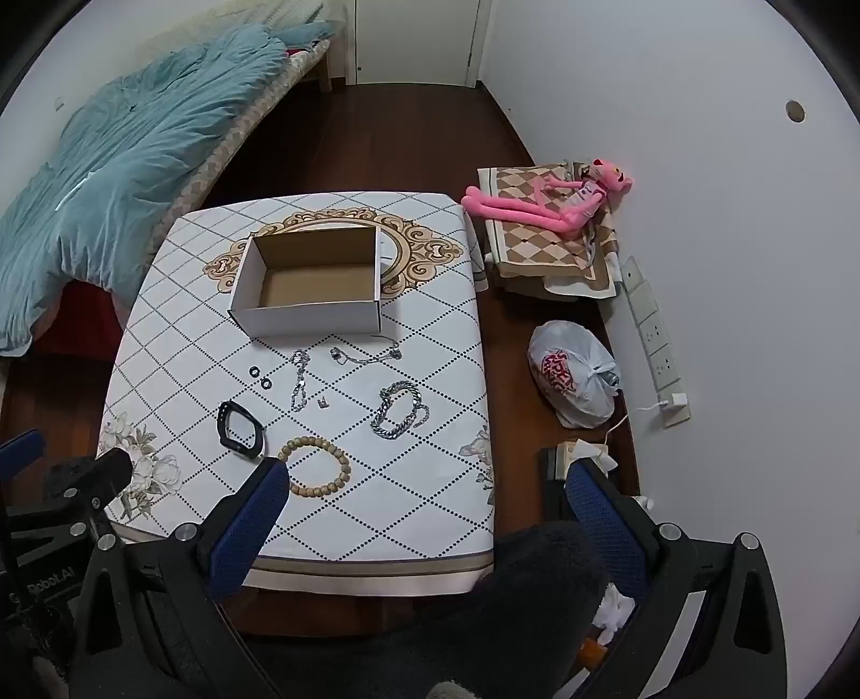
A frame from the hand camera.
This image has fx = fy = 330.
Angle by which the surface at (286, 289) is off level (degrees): 1°
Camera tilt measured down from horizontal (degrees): 63°
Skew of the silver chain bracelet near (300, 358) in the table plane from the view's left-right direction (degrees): 88°
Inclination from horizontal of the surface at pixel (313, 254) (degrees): 86°
